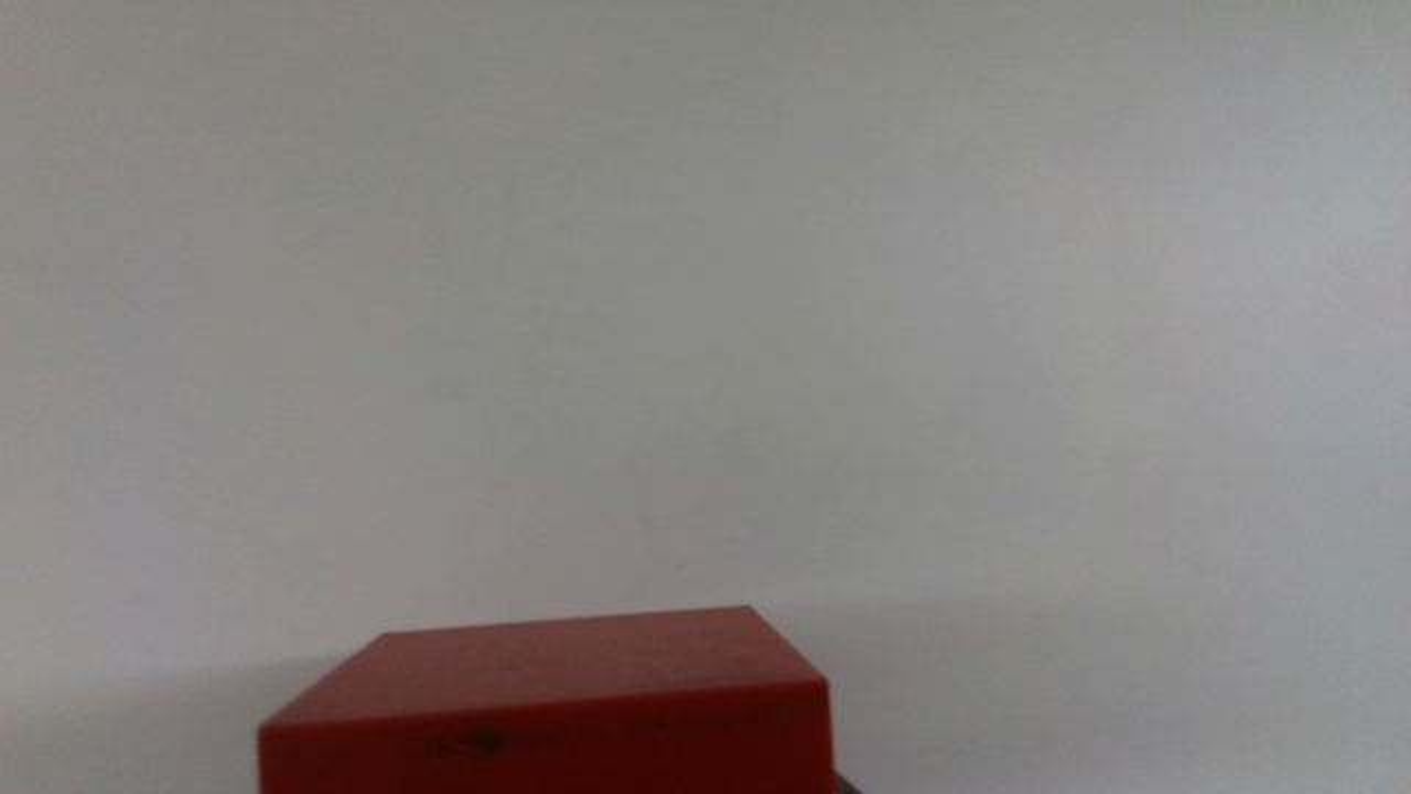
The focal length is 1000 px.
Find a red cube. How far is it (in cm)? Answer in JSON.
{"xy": [552, 704], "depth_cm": 10.4}
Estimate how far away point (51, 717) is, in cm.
17.2
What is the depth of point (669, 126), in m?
0.159
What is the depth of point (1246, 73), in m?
0.156
